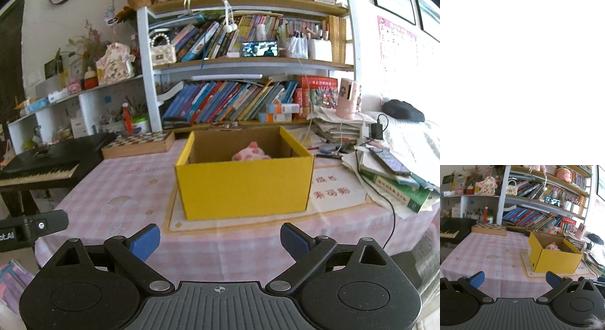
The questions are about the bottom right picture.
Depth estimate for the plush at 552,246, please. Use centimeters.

Around 53.6 cm.

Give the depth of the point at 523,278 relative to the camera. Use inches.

Around 14.1 in.

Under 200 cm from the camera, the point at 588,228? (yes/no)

Yes.

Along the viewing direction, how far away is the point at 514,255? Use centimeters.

Around 49.6 cm.

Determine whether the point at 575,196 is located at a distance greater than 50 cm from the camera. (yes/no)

Yes.

